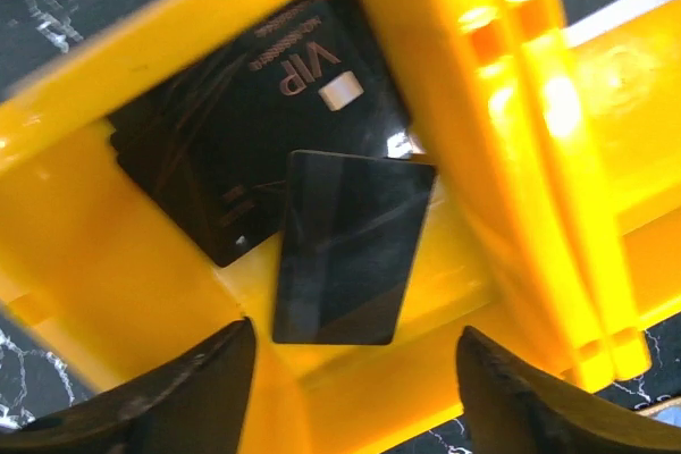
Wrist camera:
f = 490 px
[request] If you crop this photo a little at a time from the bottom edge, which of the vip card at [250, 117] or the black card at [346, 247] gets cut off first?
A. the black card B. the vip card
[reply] A
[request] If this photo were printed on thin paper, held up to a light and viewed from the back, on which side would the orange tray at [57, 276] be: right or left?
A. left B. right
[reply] B
